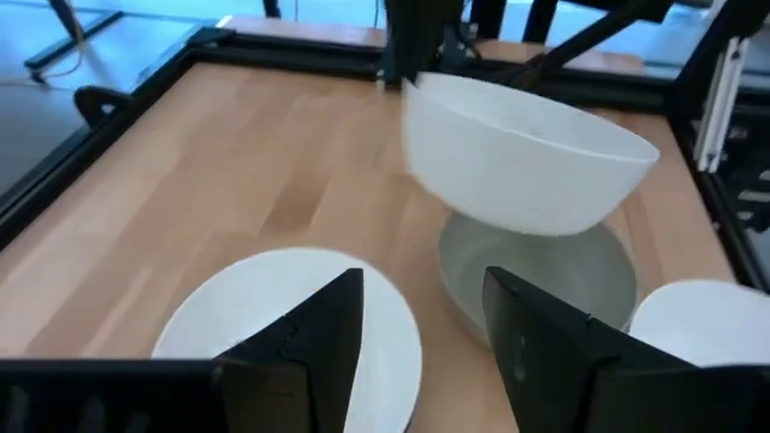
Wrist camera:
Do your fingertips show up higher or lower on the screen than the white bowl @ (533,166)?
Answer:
lower
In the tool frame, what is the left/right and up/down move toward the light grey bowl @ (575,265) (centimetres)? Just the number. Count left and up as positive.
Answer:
[-16.7, -11.0]
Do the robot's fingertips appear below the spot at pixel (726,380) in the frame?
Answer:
no
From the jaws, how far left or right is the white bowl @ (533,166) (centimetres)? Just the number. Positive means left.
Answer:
-6.1
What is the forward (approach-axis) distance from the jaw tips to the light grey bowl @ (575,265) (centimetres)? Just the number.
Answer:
23.5
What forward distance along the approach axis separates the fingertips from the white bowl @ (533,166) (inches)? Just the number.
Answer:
3.7
